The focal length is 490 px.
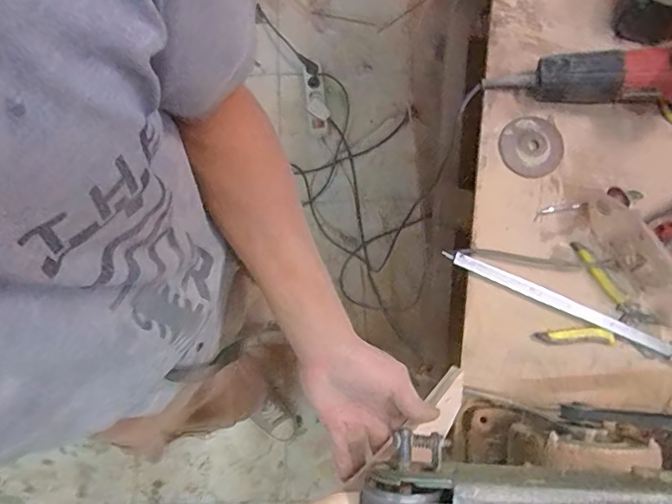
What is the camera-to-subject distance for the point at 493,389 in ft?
2.060

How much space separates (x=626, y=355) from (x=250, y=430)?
917mm

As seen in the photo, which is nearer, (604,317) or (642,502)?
(642,502)

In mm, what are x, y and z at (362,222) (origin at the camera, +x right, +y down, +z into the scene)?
(74, -84, 1381)

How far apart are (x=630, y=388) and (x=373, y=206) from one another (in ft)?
2.819

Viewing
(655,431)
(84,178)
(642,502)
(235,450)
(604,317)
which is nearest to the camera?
(84,178)

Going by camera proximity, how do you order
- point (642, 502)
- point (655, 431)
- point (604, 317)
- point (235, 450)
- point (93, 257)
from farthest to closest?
point (235, 450) → point (604, 317) → point (655, 431) → point (642, 502) → point (93, 257)

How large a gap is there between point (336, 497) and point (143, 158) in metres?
0.302

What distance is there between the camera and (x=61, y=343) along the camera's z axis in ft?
0.955

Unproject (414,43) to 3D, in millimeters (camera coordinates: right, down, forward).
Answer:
(228, -607, 1421)

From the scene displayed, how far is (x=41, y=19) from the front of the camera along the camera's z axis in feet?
0.549

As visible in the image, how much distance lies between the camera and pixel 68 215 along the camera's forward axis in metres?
0.221

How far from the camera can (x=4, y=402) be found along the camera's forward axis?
0.922 ft

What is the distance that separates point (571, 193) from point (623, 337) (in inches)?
8.05

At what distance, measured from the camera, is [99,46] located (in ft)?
0.632

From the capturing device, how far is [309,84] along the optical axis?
1.421 m

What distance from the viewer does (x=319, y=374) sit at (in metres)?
0.435

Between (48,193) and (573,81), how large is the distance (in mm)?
646

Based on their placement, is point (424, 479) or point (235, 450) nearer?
point (424, 479)

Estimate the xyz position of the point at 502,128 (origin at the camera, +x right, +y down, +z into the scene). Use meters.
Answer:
(0.233, -0.173, 0.681)

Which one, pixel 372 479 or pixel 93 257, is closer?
pixel 93 257

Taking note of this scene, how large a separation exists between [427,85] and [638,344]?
961mm

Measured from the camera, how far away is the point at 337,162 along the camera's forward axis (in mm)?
1400
